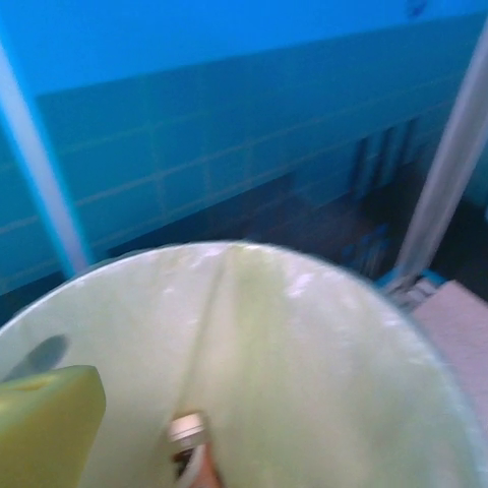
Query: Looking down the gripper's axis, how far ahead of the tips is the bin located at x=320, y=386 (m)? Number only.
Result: 0.16
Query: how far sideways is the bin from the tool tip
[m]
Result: 0.02 right
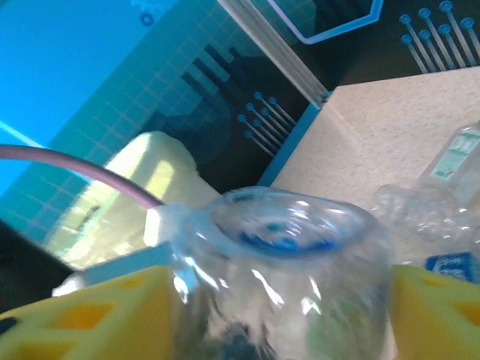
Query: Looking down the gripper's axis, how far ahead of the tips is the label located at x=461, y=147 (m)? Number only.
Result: 0.31
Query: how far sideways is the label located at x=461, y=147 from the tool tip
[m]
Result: 0.23 right
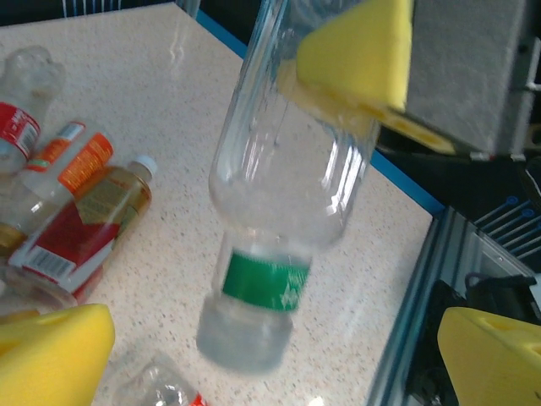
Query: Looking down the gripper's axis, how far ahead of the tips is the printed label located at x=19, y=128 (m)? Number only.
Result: 0.26
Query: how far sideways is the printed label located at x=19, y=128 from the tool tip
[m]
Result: 0.27 left
